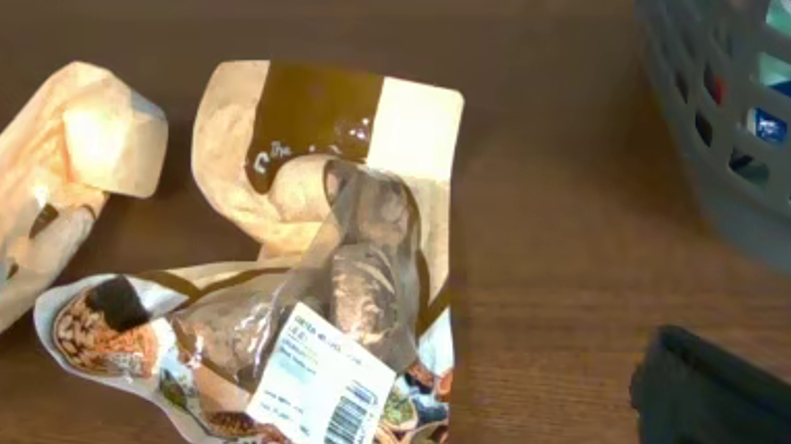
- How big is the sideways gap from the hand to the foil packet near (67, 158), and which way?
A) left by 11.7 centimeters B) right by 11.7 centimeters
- A
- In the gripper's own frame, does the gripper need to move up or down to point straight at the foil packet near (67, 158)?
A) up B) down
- B
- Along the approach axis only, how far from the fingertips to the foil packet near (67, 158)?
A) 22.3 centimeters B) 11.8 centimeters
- A
